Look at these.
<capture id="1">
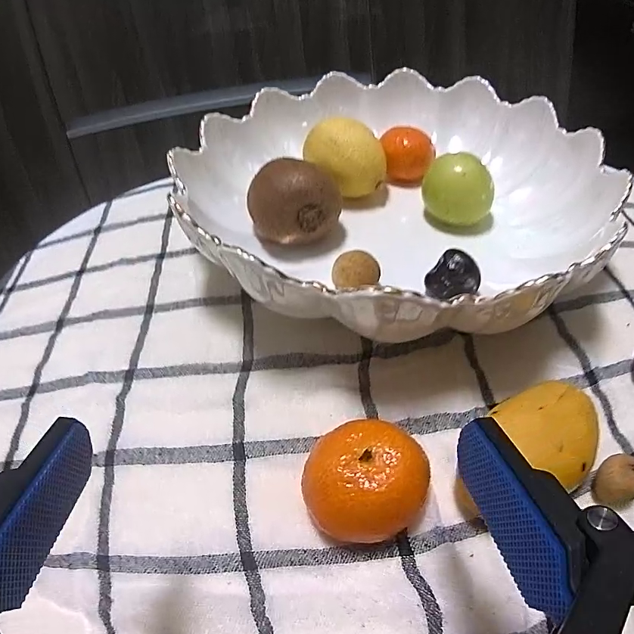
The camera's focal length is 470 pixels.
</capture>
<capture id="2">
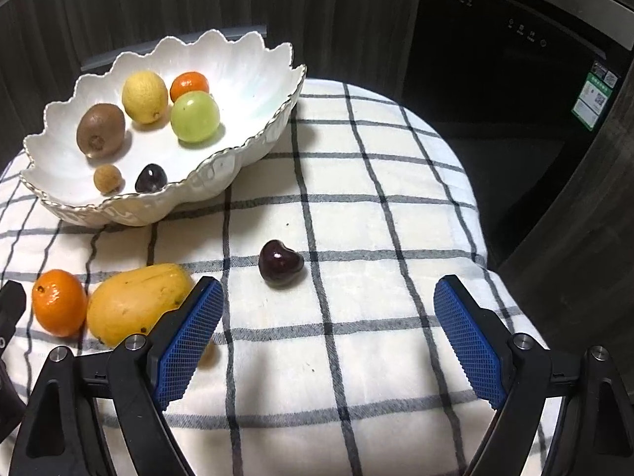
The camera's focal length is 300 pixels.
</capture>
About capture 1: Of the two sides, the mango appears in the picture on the right.
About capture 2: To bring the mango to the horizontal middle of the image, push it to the right.
